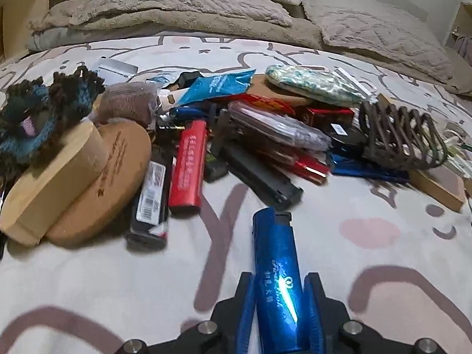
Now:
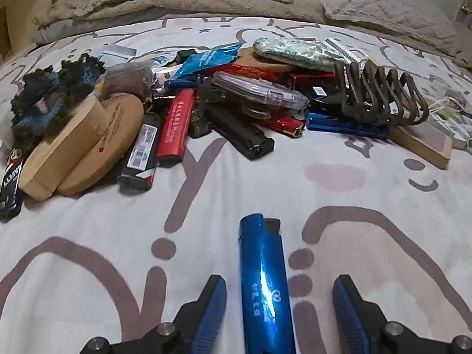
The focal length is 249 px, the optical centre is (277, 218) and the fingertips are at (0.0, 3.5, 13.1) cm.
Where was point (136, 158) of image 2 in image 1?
[146, 208]
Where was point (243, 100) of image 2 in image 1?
[267, 140]
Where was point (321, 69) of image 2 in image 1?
[340, 105]
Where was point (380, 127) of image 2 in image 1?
[402, 171]
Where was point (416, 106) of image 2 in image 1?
[436, 149]
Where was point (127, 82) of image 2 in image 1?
[129, 106]
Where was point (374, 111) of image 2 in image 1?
[398, 155]
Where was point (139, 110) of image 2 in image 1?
[146, 145]
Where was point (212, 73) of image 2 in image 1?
[227, 103]
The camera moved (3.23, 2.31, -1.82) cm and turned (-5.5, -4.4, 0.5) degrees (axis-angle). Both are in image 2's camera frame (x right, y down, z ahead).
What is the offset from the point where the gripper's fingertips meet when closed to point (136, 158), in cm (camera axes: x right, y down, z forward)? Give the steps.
Match in image 1: (146, 208)
Lens distortion: too large to triangulate
Depth ≈ 14.3 cm
Right of the camera ≈ -9.4 cm
Down from the camera ≈ -4.0 cm
Offset = (right, down, depth) − fingertips = (-9.4, -4.0, 14.3) − (0.0, 3.5, 13.1) = (-9.4, -7.5, 1.2) cm
Between the fingers? no
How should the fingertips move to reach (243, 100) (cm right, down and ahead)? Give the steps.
Match in image 1: (267, 140)
Lens distortion: too large to triangulate
Depth ≈ 17.9 cm
Right of the camera ≈ -2.7 cm
Down from the camera ≈ -9.2 cm
Offset = (right, down, depth) − fingertips = (-2.7, -9.2, 17.9) − (0.0, 3.5, 13.1) = (-2.7, -12.7, 4.8) cm
Between the fingers? no
